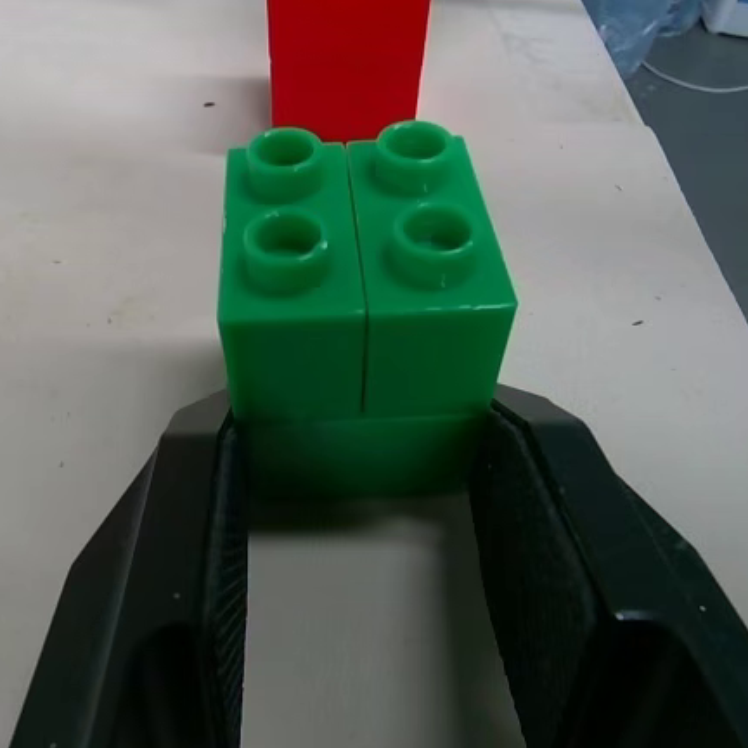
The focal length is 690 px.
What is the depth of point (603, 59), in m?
0.177
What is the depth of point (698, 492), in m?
0.094
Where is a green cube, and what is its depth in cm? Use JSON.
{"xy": [373, 283], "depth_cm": 8.0}
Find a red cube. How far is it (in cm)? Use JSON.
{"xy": [348, 35], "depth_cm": 12.9}
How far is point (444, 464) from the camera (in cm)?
9.2
